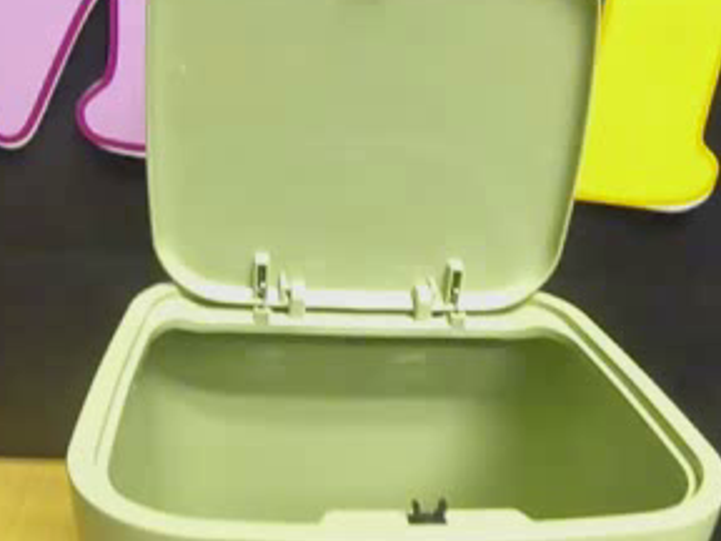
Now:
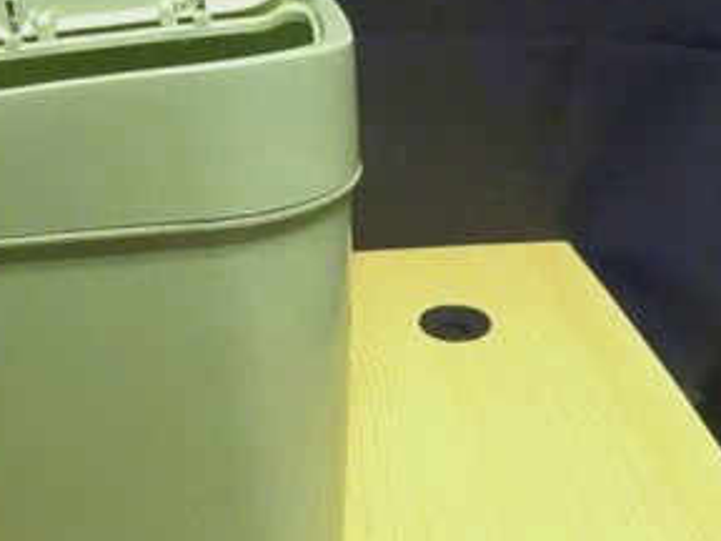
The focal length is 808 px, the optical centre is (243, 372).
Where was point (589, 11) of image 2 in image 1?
[692, 252]
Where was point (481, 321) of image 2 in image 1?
hidden
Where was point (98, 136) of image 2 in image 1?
out of view
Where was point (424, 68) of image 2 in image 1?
hidden
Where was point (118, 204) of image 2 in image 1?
out of view
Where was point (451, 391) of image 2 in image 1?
out of view
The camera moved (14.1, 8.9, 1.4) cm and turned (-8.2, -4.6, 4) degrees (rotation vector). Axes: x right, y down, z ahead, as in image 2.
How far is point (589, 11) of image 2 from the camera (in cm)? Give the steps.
Match in image 1: (692, 252)
Lens distortion: too large to triangulate
Depth ~ 48.3 cm
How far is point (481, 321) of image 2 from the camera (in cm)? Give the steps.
Match in image 1: hidden, so can't triangulate
Depth ~ 58.8 cm
